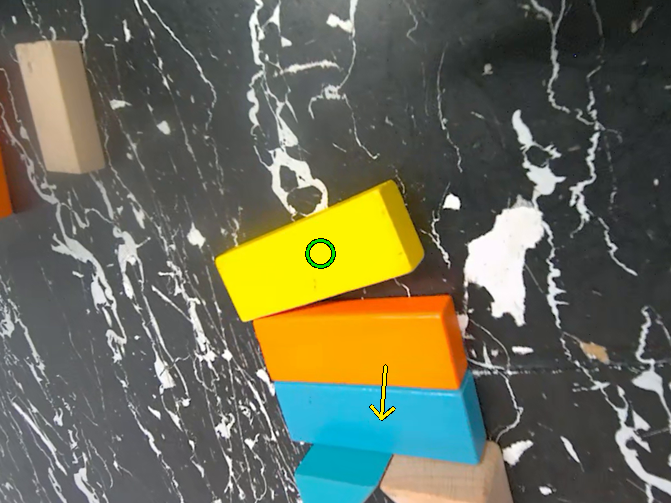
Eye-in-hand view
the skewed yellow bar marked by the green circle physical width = 3.0 cm.
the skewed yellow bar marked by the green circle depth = 16.5 cm.
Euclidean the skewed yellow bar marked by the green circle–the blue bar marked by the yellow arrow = 6.7 cm.
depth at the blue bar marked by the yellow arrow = 17.3 cm.
